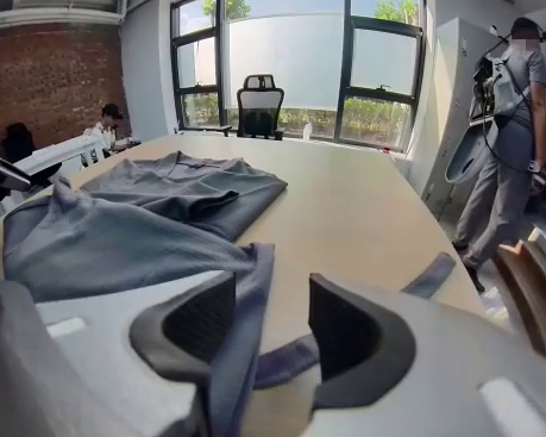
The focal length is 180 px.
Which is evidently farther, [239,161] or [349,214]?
[239,161]

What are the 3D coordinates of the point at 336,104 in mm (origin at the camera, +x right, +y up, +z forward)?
(791, 1378, 1847)

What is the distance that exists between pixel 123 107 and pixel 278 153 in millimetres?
3731

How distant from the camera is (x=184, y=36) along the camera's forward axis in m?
1.647

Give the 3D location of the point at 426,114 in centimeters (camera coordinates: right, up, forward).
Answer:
(159.4, 98.6, 130.0)

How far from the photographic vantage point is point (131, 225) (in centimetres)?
20.0

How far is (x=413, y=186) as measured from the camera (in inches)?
65.04

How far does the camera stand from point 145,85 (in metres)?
2.033

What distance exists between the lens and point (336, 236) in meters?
0.248

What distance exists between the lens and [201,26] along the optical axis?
1567 mm

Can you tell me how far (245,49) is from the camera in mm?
1700

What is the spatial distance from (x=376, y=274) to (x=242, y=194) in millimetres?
233

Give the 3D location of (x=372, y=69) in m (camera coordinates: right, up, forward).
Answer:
(1.178, 1.656, 1.460)

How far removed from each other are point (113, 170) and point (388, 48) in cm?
262.3

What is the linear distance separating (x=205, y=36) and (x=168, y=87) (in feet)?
3.232

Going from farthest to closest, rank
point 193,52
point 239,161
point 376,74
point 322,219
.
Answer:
point 193,52
point 376,74
point 239,161
point 322,219

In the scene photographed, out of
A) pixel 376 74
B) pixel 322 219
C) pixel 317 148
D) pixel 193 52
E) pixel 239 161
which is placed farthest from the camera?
pixel 193 52

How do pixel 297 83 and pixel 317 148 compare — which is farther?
pixel 297 83

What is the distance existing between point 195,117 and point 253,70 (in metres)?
1.275

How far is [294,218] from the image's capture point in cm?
27.9

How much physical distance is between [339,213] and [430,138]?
6.153 ft

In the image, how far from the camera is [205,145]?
0.586 metres
